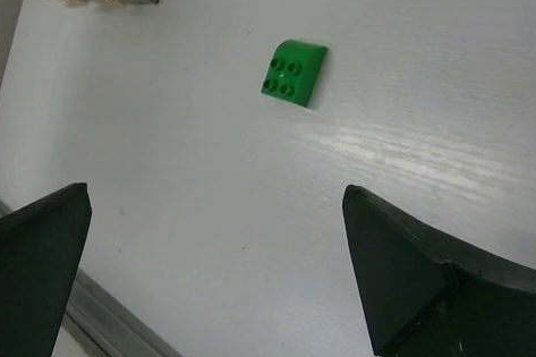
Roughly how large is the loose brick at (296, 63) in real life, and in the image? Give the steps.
Real span ≈ 4.7 cm
Edges: (284, 100), (304, 42)
Apparent span = sqrt((304 - 284)^2 + (100 - 42)^2) = 61 px
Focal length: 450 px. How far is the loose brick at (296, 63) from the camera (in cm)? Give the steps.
Depth = focal length * real span / apparent span = 450 * 4.7 / 61 = 34.7 cm
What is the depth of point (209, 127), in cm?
39.4
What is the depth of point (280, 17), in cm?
36.0
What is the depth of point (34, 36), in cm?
65.9
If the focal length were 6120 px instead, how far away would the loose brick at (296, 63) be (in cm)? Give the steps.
Depth = focal length * real span / apparent span = 6120 * 4.7 / 61 = 471.5 cm
